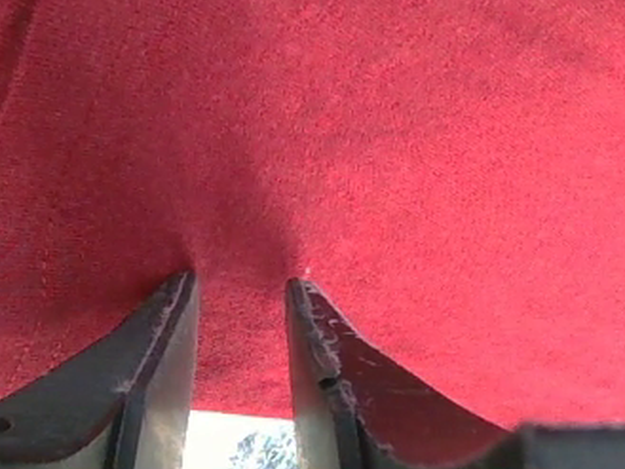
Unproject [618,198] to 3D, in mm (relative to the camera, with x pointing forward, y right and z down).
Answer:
(177, 70, -9)

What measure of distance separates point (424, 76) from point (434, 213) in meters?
0.033

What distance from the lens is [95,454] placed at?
0.064 metres

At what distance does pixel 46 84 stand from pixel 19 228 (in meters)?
0.028

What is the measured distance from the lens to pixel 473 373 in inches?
7.79

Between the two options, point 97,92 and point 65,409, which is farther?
point 97,92

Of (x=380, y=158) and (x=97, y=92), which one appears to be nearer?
(x=97, y=92)

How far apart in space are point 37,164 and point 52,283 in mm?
26

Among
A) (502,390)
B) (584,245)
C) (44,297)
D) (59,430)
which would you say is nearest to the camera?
(59,430)

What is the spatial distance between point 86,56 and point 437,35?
0.206ft

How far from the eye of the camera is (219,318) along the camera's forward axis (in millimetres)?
156

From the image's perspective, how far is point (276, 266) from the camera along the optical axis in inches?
6.05

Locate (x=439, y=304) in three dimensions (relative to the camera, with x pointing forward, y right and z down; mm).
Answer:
(177, 29, 16)

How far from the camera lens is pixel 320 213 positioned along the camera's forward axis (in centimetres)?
14.9

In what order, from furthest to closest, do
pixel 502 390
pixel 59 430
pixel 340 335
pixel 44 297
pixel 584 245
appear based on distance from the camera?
pixel 502 390, pixel 584 245, pixel 44 297, pixel 340 335, pixel 59 430

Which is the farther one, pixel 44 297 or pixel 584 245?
pixel 584 245

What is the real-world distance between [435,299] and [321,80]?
0.066 meters

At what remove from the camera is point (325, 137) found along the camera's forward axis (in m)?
0.139

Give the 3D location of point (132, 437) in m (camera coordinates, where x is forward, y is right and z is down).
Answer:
(0.079, -0.019, 0.022)

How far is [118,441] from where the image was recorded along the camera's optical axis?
0.075m

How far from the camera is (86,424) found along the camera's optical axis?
0.246ft

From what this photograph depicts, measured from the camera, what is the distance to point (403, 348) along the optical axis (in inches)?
7.18

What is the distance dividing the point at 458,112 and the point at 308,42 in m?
0.037
